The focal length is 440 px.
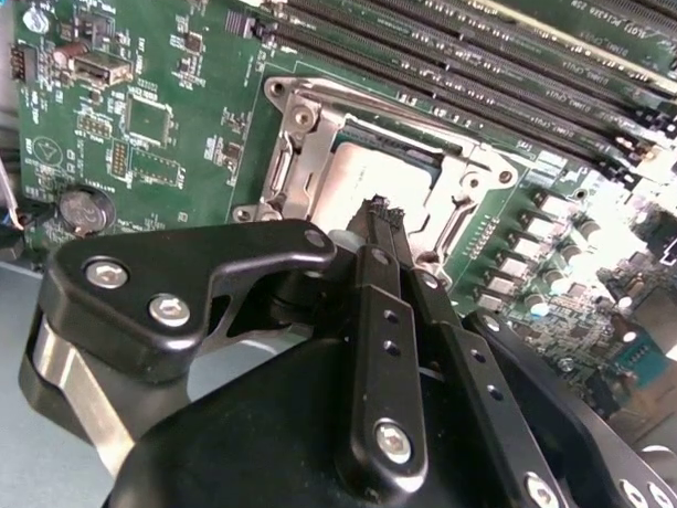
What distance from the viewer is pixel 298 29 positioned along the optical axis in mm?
146

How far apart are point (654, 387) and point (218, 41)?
0.244 meters

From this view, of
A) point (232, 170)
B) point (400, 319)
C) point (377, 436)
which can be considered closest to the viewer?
point (377, 436)

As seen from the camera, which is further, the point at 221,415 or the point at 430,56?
the point at 430,56

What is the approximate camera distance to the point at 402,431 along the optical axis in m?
0.066

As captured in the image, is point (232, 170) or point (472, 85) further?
point (232, 170)

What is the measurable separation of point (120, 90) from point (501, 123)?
14.4cm

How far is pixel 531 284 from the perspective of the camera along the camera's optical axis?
7.79 inches

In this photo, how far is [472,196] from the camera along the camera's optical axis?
17.0cm

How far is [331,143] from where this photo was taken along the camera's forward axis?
16.3cm

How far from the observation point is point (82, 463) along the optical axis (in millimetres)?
151

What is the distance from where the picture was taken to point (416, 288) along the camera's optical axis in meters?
0.120

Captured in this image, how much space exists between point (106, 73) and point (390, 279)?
0.398 feet

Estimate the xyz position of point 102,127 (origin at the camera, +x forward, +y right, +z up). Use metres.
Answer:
(0.175, -0.095, 0.051)

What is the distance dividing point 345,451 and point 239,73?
141 millimetres

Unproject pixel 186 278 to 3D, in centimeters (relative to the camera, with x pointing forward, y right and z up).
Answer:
(8.1, -2.8, -0.5)

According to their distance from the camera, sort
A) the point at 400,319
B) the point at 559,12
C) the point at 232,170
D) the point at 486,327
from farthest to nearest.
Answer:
the point at 232,170
the point at 559,12
the point at 486,327
the point at 400,319

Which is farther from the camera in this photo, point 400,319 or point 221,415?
point 400,319

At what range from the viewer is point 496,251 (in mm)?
190

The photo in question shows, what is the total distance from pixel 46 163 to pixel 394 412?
0.188 metres

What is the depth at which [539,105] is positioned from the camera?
15.4 centimetres

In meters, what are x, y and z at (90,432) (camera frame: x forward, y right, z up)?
(0.071, -0.040, -0.029)

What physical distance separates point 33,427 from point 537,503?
0.551 feet
